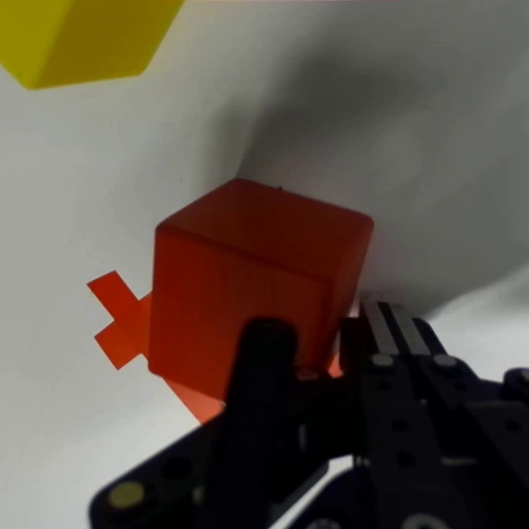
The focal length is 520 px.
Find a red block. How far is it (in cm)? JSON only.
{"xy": [259, 246], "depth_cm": 13.1}
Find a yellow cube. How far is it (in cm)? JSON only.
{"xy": [59, 40], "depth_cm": 12.5}
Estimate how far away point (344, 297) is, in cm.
15.2
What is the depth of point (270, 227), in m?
0.143
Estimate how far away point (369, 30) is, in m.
0.143
